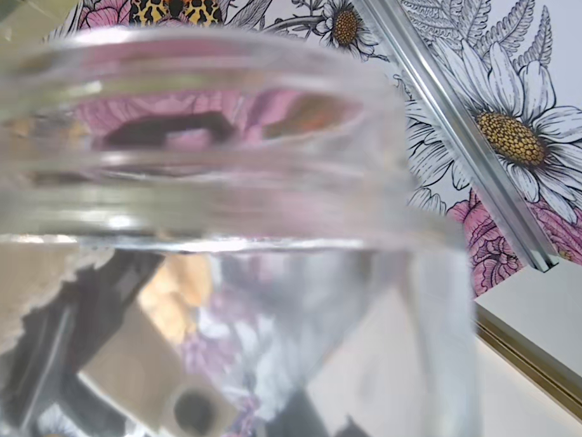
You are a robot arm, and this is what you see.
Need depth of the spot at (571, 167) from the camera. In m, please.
Approx. 0.703 metres.
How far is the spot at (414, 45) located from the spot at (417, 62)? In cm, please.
Approx. 2.8 centimetres.
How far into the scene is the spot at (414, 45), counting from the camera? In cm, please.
Approx. 76.7 centimetres.
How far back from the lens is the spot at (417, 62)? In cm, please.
Approx. 78.2 centimetres.
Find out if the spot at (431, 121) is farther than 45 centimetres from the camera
Yes.
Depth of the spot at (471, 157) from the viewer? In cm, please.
Approx. 85.4 centimetres.
